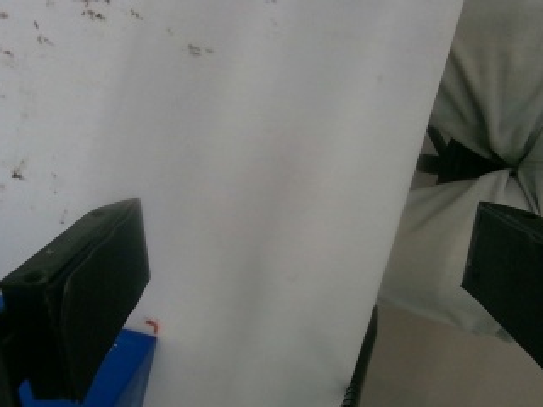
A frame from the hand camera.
In this image, the depth of point (163, 75) is roughly 9.4 inches.
Point (67, 21) lies at roughly 9.3 inches from the camera.
Measured from the camera, point (106, 385) is 7.8 inches away.
A straight line from point (163, 75) to point (165, 301) would be 6.0 inches long.
